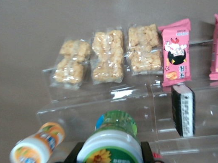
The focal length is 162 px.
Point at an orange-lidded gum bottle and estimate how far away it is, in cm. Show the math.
Position in the image: (37, 145)
Opposite edges: (25, 138), (50, 156)
Apparent size = sqrt((50 - 25)^2 + (156 - 138)^2) = 31 px
Real size ≈ 5.1 cm
Depth = focal length * real size / apparent size = 162 * 5.1 / 31 = 26.7 cm
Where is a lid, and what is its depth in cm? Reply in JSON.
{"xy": [110, 162], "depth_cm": 11.9}
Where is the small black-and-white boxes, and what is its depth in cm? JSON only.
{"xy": [183, 110], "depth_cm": 24.9}
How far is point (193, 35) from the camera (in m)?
0.352
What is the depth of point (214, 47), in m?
0.308
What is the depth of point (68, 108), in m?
0.404
